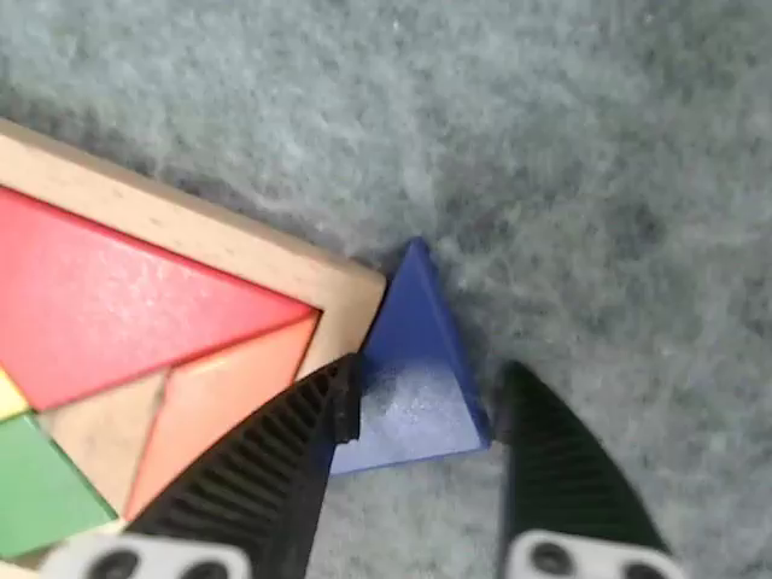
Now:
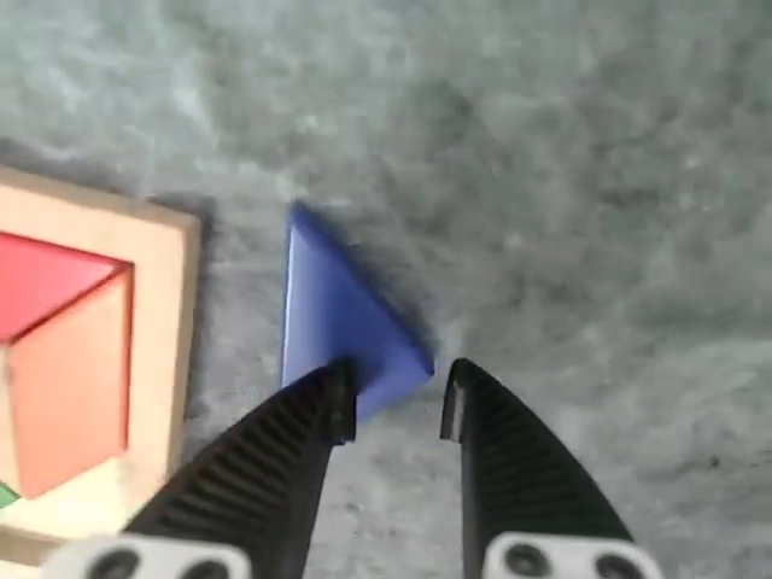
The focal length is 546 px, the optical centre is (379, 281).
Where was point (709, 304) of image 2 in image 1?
out of view
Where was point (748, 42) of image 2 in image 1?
out of view
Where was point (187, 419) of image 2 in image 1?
hidden
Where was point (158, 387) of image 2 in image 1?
hidden
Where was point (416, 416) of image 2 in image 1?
hidden
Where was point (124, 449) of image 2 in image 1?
hidden
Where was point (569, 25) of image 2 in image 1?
out of view
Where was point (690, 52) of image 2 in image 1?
out of view
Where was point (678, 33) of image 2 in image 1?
out of view
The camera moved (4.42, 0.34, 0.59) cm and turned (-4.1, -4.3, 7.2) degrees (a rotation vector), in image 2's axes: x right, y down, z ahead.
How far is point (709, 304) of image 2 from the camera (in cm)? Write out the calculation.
Same point in image 1: out of view, so can't triangulate
Depth ≈ 10.9 cm
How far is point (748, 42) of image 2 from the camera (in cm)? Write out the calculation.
Same point in image 1: out of view, so can't triangulate
Depth ≈ 8.5 cm
